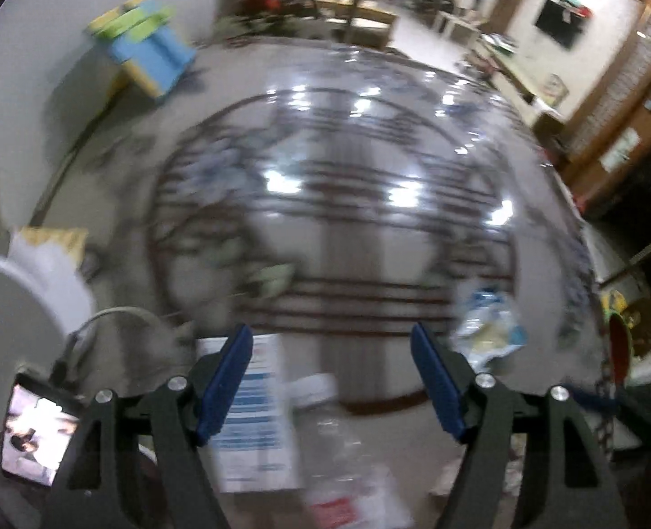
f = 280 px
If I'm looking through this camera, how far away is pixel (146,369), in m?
~0.185 m
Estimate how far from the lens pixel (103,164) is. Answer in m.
~0.263 m
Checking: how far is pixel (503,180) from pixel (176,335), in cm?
~47.0 cm
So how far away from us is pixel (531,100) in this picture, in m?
~1.828 m
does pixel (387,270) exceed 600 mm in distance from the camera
no
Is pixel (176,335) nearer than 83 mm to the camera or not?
no
